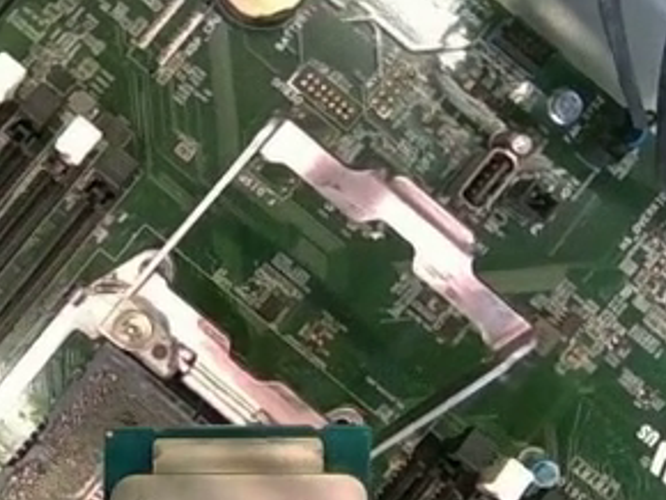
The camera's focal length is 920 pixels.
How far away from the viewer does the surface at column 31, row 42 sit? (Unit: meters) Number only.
0.195

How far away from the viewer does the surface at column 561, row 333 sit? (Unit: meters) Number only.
0.217

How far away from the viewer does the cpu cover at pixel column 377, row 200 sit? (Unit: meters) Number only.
0.209

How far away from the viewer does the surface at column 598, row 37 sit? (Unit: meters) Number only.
0.229

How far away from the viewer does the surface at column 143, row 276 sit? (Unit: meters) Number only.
0.200

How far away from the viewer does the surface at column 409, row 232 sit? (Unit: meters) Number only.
0.211

